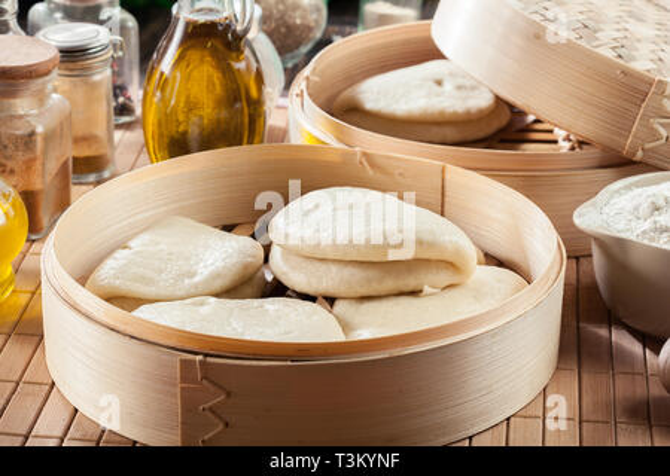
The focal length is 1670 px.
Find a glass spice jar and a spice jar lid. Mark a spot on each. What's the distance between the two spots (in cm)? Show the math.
Glass spice jar: at (87, 95), depth: about 103.4 cm
Spice jar lid: at (78, 40), depth: about 101.1 cm
Gap across the image: about 3.2 cm
Depth gap = 103.4 - 101.1 = 2.3 cm
Straight-line distance = sqrt(gap across the image^2 + depth gap^2) = sqrt(3.2^2 + 2.3^2) = 3.9 cm
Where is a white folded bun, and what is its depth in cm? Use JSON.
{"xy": [247, 319], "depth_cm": 81.8}
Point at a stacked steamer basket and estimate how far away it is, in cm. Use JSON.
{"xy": [279, 372], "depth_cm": 76.1}
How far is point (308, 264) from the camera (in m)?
0.87
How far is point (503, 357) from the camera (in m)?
0.81
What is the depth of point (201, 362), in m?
0.76
